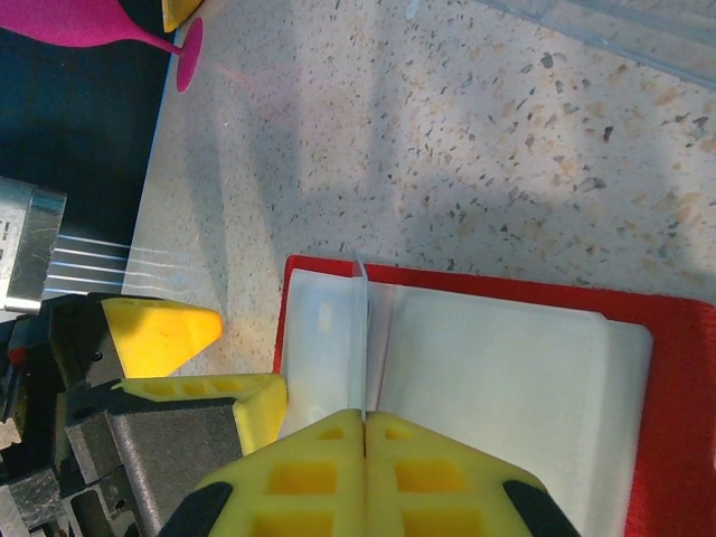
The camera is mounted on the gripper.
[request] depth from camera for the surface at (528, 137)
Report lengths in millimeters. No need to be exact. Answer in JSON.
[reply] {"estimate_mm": 117}
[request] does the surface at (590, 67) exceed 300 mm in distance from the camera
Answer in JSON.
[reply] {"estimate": false}
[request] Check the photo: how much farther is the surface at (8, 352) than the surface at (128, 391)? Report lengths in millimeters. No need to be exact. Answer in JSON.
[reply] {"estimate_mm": 30}
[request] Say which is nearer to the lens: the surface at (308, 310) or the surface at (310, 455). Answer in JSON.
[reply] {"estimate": "surface at (310, 455)"}
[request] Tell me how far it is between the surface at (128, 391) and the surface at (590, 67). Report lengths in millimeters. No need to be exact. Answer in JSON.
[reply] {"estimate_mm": 160}
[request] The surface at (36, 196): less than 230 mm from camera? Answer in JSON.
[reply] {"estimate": true}
